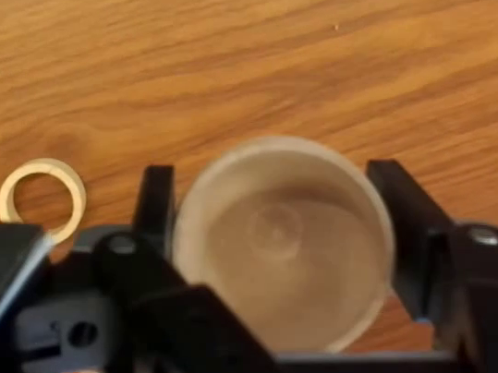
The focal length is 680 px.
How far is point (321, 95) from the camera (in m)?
0.321
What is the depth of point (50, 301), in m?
0.111
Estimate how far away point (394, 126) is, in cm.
32.1
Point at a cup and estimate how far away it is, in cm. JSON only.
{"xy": [283, 228], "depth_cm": 17.2}
